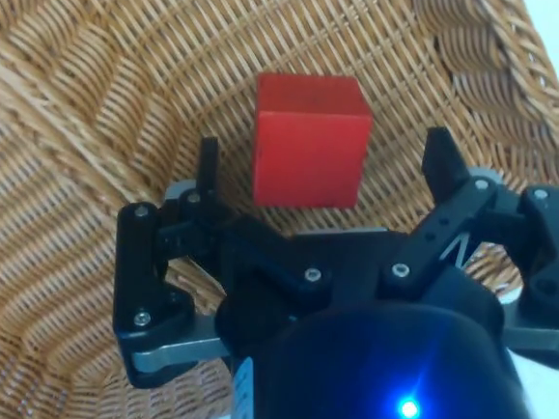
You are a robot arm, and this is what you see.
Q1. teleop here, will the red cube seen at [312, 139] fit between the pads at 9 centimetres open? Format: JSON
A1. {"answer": true}

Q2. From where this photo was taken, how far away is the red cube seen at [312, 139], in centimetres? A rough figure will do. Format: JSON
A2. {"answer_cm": 27}

